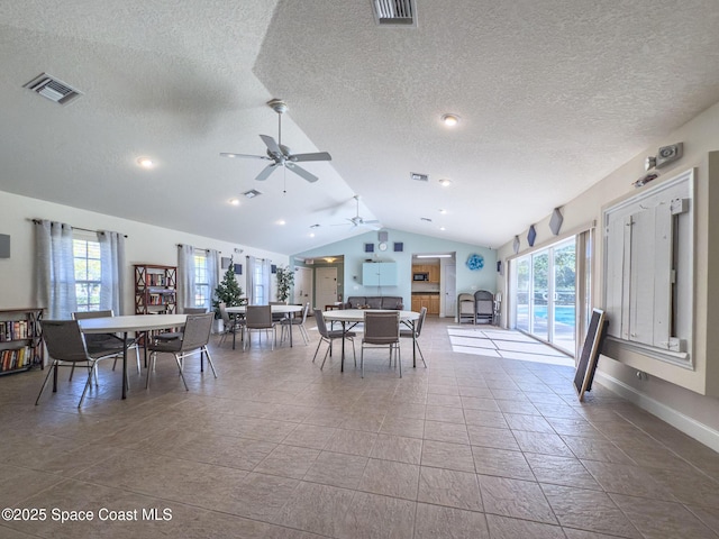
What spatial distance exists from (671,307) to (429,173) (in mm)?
3022

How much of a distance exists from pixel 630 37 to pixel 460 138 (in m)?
1.56

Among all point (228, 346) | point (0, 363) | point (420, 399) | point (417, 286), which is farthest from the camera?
point (417, 286)

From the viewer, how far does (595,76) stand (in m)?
2.02

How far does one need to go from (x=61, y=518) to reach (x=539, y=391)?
3.86m

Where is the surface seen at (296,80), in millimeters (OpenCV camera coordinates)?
(-554, -1653, 2766)

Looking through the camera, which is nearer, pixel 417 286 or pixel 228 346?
pixel 228 346

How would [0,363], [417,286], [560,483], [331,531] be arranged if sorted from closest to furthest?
[331,531]
[560,483]
[0,363]
[417,286]

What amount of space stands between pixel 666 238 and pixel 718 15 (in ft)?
4.59

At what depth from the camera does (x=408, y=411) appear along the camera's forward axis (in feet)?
9.32

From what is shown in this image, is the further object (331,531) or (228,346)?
(228,346)

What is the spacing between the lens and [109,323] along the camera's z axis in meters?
3.33

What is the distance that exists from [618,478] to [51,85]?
16.4 ft

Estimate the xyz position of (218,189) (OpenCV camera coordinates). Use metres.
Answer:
(-2.36, -1.34, 5.30)

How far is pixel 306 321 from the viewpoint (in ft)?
32.4

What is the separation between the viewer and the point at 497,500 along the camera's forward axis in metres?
1.66

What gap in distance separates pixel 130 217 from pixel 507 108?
616 cm

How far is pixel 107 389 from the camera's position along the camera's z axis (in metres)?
3.45

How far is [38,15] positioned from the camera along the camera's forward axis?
2045mm

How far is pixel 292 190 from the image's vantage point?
609 centimetres

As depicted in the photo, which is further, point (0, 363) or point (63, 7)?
point (0, 363)

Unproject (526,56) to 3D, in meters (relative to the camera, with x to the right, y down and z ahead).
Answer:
(1.03, -1.32, 1.96)

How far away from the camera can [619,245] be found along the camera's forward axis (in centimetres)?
293
